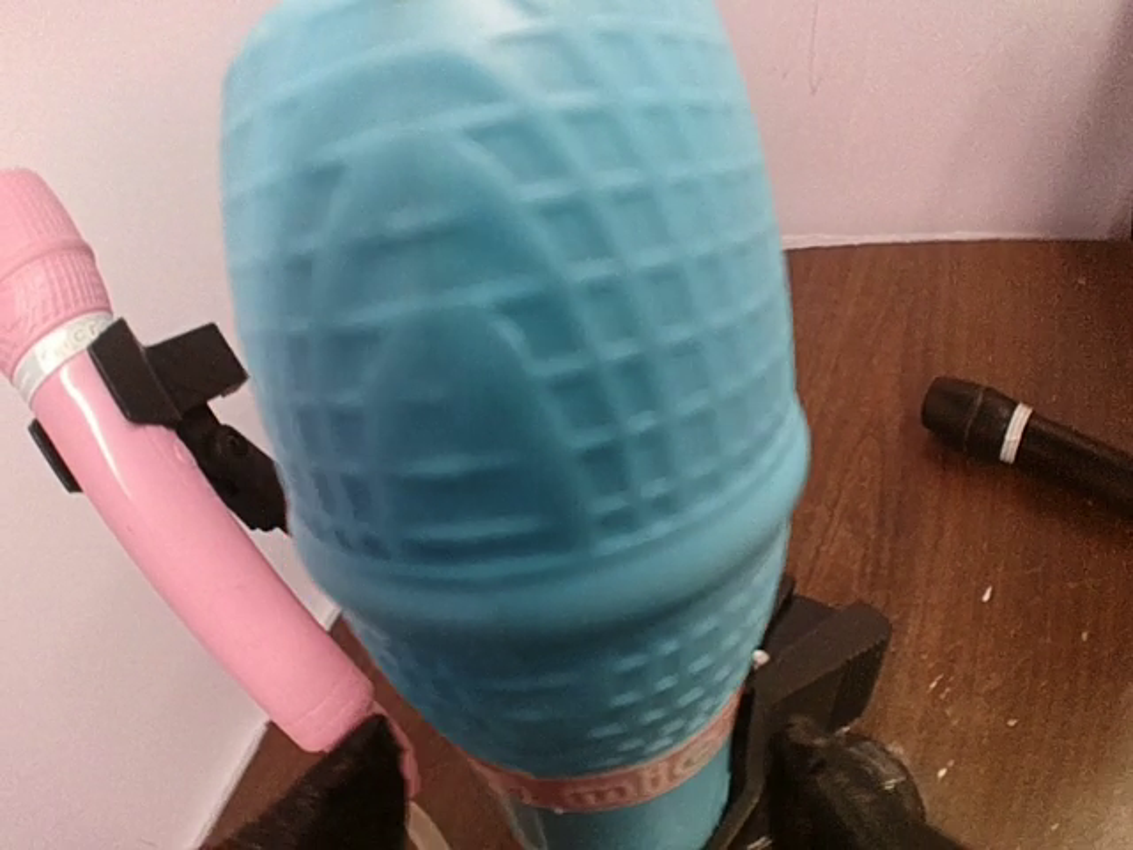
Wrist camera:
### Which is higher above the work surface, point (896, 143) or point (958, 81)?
point (958, 81)

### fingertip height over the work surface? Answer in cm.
23.8 centimetres

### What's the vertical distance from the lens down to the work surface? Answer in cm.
33.0 centimetres

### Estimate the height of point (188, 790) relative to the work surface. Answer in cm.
2.6 centimetres

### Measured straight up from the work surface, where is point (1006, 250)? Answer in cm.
0.0 centimetres

